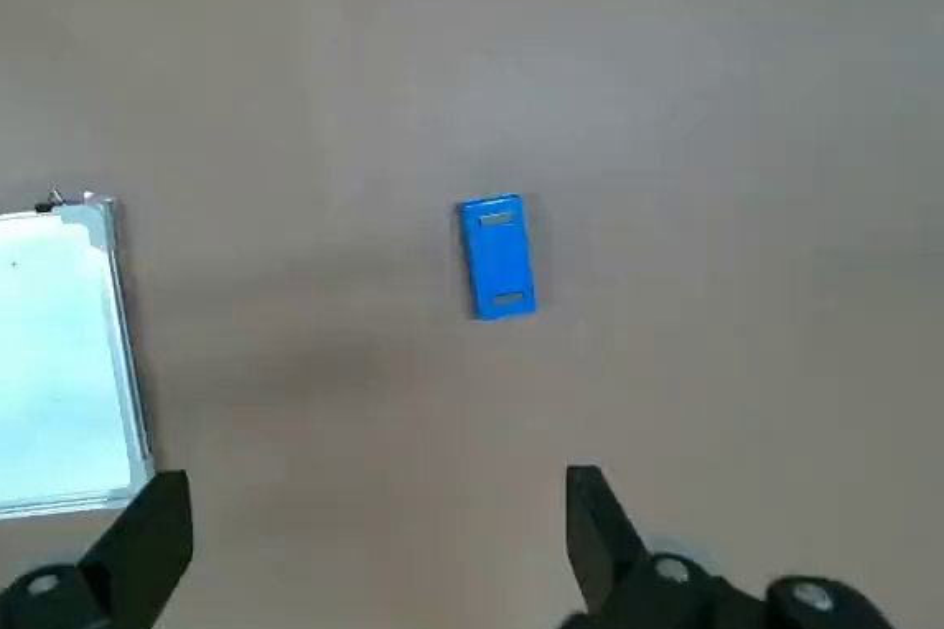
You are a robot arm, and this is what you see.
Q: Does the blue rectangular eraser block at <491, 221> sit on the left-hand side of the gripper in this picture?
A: Nope.
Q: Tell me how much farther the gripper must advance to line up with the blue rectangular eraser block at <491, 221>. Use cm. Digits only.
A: 41.5
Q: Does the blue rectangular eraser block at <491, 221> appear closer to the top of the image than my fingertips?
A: Yep.
